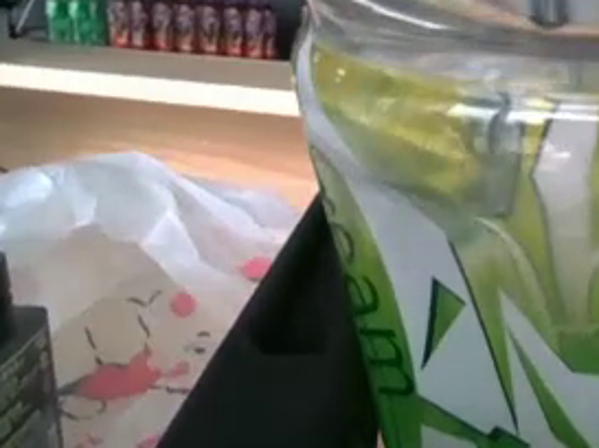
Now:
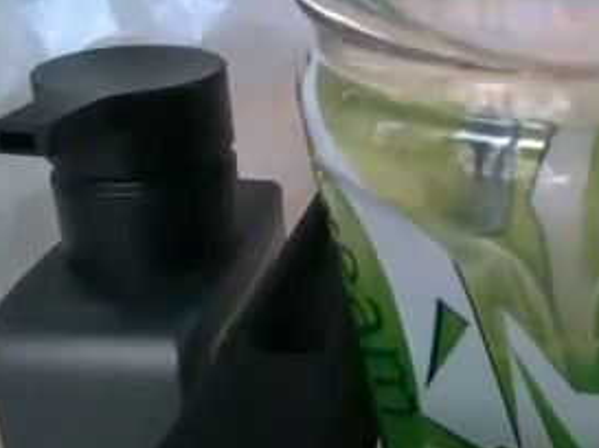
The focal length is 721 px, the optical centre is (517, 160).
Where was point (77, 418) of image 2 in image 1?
out of view
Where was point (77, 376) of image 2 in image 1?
out of view
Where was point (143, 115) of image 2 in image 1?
out of view
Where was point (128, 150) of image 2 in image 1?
out of view
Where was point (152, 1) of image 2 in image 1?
out of view
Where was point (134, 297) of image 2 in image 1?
out of view
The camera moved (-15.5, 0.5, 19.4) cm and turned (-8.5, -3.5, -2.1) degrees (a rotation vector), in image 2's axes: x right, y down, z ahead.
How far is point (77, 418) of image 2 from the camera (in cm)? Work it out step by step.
Same point in image 1: out of view, so can't triangulate
Depth: about 12.3 cm
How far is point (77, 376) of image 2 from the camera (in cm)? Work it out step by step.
Same point in image 1: out of view, so can't triangulate
Depth: about 12.0 cm
